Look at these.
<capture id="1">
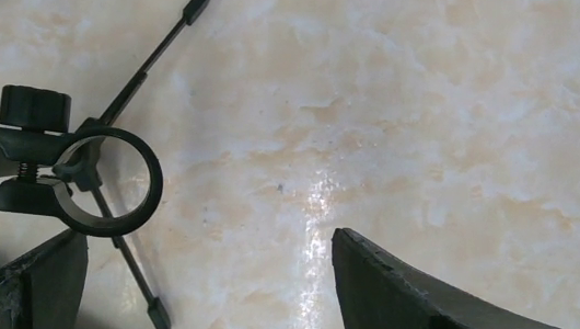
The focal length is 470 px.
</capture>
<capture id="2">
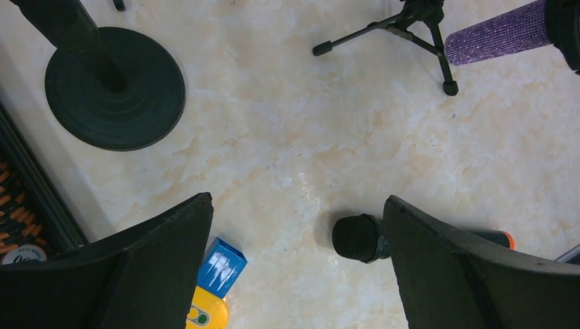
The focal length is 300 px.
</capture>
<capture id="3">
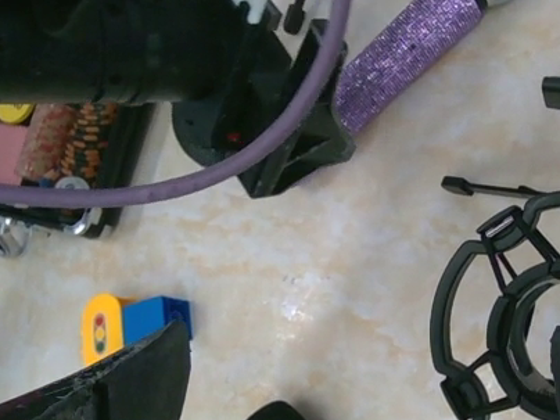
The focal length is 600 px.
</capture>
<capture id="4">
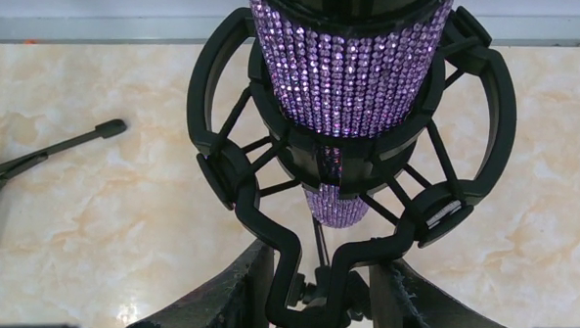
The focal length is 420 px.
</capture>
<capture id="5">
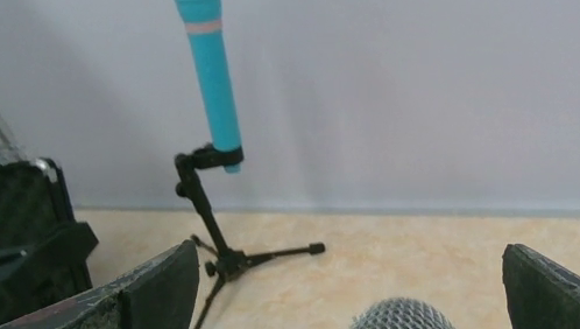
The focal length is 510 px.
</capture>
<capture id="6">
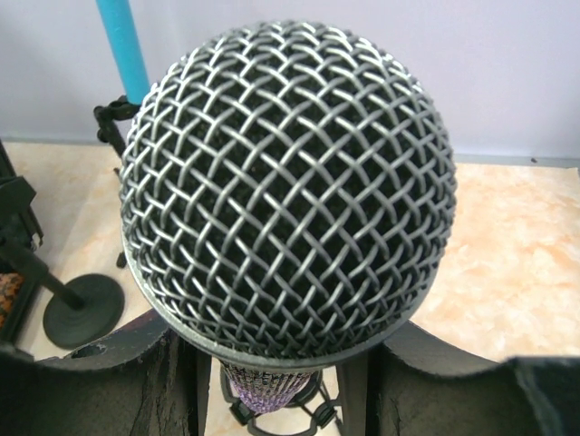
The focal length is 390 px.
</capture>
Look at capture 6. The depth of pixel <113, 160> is 732 mm.
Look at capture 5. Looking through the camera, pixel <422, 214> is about 710 mm away.
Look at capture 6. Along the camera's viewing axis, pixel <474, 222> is 561 mm out.
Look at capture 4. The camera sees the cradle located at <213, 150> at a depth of 131 mm.
